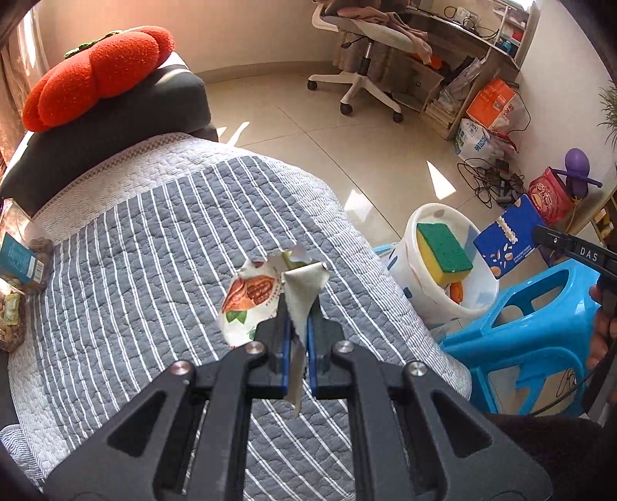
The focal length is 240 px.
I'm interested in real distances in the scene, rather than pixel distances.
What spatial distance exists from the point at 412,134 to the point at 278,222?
1128 mm

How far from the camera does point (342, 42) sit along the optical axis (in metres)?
1.177

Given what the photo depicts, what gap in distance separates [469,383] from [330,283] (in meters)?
0.285

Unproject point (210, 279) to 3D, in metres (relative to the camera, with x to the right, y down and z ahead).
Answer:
(-0.101, 0.044, 0.261)

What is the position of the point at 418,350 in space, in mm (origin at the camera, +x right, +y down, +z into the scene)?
(147, 132, 240)

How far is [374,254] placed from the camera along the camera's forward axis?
0.309 metres

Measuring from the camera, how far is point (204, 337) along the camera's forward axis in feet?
0.748

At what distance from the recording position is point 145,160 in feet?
1.121

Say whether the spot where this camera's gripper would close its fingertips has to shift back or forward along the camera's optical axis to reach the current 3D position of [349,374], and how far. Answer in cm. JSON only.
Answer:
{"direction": "back", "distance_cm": 6.3}

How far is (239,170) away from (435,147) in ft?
3.796

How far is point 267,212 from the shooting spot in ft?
1.046

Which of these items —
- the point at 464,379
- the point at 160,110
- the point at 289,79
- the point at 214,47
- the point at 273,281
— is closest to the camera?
the point at 273,281

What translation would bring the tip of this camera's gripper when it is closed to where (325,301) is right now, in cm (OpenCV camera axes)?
(3.2, 3.3, 13.6)

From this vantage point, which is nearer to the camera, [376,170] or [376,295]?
[376,295]

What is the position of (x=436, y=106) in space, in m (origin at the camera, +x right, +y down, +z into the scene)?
(0.845, -0.832, 1.091)

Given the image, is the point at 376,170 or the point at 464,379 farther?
the point at 376,170

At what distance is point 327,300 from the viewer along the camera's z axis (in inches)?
10.52

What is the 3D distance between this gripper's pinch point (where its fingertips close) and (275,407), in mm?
151

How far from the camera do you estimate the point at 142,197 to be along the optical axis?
11.69 inches

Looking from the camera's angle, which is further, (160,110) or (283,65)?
(283,65)

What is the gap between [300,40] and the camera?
1150mm

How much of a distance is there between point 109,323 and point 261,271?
238 millimetres

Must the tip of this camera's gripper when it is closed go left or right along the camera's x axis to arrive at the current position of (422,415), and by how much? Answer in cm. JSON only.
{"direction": "right", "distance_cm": 3.3}

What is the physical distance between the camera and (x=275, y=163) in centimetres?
37.5

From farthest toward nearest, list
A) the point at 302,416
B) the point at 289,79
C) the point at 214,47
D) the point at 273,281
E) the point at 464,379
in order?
1. the point at 289,79
2. the point at 214,47
3. the point at 464,379
4. the point at 302,416
5. the point at 273,281

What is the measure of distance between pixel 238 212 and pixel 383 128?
1028 millimetres

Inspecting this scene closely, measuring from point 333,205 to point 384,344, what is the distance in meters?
0.205
